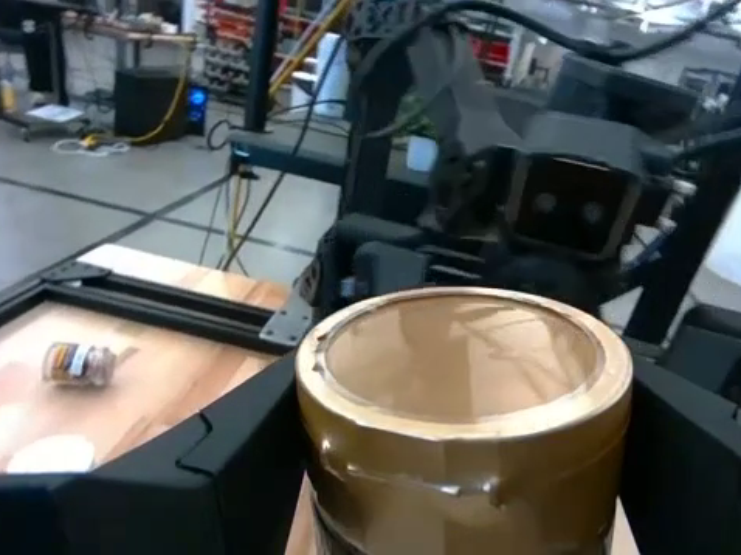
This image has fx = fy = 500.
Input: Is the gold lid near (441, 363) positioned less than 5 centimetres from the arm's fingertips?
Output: yes
